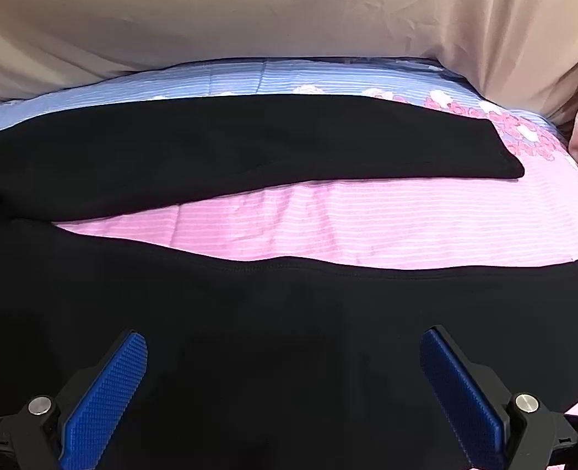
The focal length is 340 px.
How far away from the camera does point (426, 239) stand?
26.2 centimetres

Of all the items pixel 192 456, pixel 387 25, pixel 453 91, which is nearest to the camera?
pixel 192 456

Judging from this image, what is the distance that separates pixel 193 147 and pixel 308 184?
113 millimetres

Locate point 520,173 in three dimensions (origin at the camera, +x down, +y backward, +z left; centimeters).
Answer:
(-7.6, -34.4, -28.4)

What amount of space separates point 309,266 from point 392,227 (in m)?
0.087

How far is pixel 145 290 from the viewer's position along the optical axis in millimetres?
200

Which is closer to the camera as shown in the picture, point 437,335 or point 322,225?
point 437,335

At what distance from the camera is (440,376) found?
0.092m

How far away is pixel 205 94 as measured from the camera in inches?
15.65

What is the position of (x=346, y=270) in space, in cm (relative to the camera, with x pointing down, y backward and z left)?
(2.3, -22.4, -3.8)

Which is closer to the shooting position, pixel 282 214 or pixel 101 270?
pixel 101 270

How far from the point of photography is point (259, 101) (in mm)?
370

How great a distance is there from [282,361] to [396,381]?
6.7 cm

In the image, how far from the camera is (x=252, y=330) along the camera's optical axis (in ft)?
0.625

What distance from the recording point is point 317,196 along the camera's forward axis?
28.3 cm

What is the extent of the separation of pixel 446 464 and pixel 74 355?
224 mm

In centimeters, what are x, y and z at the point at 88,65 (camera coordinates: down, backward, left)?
(-24.2, -38.1, 28.4)

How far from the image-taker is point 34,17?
27.0 cm

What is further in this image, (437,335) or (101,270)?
(101,270)

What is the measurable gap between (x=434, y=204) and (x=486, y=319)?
0.122 m

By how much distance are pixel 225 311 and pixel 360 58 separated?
0.438 metres

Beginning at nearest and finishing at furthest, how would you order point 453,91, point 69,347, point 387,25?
point 69,347 < point 387,25 < point 453,91

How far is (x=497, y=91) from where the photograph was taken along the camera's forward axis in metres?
0.445
